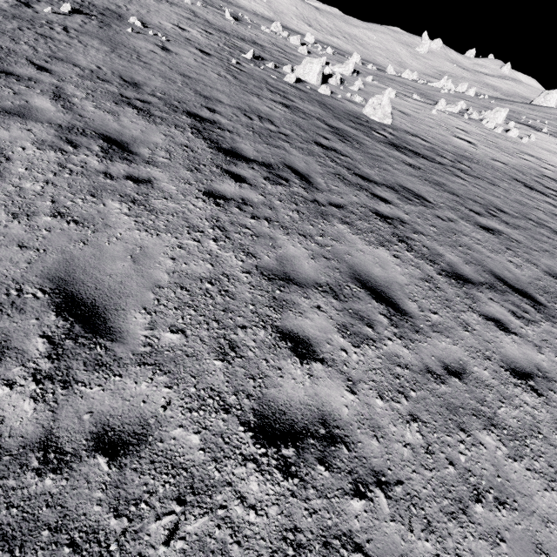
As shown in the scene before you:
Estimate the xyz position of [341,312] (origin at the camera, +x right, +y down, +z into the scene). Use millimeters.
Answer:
(912, 497, 4027)

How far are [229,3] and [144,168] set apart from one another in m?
62.1

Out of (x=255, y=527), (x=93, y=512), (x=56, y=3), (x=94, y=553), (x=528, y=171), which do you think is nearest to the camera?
(x=94, y=553)

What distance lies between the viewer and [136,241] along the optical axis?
3.78 metres

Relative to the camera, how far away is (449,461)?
294 centimetres

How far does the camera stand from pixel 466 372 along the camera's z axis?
395 centimetres

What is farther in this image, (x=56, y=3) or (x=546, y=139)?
(x=546, y=139)

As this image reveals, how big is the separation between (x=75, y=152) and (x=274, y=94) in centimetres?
1057

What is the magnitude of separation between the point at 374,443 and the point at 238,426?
1414 millimetres

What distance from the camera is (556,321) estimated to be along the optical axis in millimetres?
5832

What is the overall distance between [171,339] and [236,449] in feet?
4.11

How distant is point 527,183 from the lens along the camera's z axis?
14.8 metres

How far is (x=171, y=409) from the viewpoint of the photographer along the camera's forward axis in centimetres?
249

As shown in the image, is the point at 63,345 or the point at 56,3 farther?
the point at 56,3

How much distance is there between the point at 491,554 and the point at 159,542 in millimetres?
2815

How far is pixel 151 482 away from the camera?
2.10 meters

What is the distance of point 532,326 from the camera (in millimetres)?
5387

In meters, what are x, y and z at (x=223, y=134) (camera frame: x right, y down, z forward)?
(-1.48, -3.85, 7.45)

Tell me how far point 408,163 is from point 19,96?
39.1 feet

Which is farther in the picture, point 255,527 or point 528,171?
point 528,171

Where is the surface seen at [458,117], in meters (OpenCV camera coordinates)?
(15.24, -13.69, 23.61)

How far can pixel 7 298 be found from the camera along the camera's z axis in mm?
2723

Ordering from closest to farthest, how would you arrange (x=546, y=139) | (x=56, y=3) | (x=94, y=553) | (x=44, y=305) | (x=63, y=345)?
(x=94, y=553), (x=63, y=345), (x=44, y=305), (x=56, y=3), (x=546, y=139)
